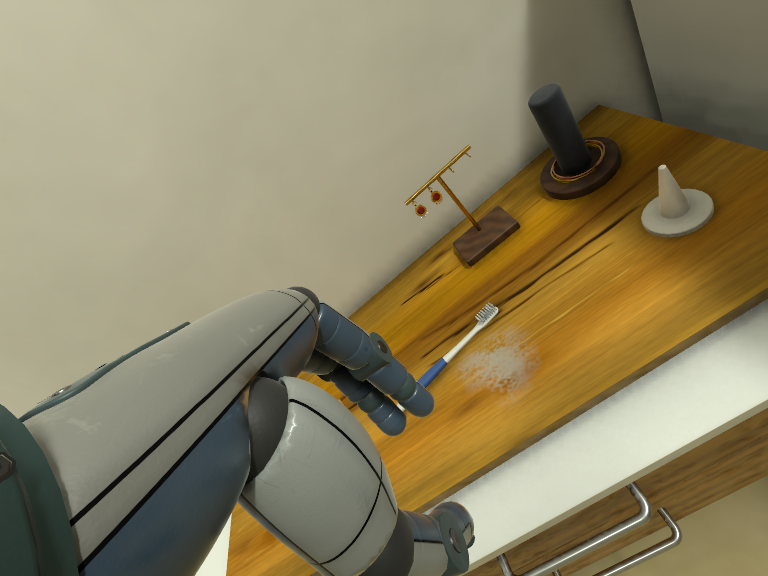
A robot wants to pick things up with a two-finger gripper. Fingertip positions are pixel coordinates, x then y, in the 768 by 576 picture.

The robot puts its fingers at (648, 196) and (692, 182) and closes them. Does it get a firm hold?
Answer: Yes

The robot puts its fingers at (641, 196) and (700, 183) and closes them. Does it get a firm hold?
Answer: Yes

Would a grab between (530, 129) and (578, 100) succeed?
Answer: Yes

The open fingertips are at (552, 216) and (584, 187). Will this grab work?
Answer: No

